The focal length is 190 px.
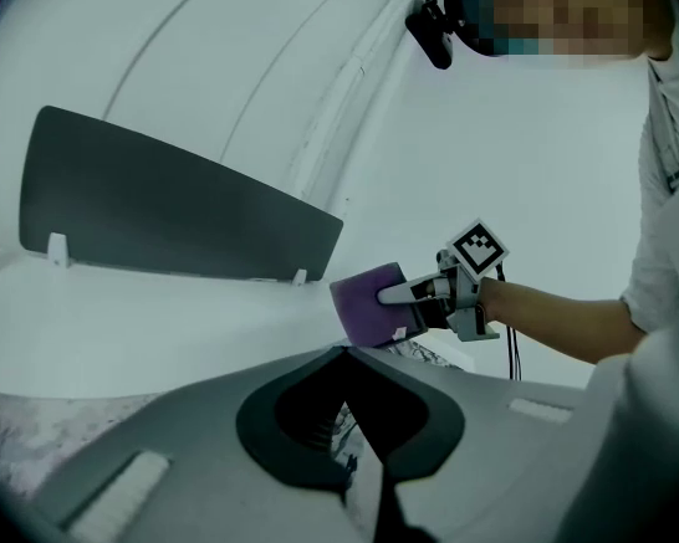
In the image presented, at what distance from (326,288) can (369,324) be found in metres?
0.42

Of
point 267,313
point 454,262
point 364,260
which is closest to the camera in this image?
point 454,262

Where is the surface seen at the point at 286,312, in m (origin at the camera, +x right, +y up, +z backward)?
(-0.122, -0.096, -0.422)

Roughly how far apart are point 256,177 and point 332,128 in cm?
27.9

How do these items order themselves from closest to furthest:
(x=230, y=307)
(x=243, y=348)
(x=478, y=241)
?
(x=478, y=241), (x=243, y=348), (x=230, y=307)

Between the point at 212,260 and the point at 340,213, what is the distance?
45.4cm

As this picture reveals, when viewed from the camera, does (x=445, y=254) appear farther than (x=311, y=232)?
No

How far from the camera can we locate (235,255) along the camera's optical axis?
0.42 meters

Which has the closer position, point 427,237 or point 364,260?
point 427,237

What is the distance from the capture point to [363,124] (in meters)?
0.63

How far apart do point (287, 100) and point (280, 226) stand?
0.39 meters

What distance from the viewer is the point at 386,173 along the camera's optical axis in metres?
0.73

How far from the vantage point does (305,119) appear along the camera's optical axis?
494 millimetres

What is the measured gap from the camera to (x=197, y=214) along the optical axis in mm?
311

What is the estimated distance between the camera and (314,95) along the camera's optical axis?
1.521 feet

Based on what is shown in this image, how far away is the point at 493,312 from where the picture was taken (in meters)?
0.21

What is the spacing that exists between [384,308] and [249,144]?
532 mm

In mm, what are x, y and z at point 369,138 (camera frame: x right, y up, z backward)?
(119, 526, -632)

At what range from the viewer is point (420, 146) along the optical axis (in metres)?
0.65

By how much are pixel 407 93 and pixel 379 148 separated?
380mm

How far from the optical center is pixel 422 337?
58.4 cm

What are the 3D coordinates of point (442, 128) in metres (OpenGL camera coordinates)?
(0.433, 0.599, -0.601)
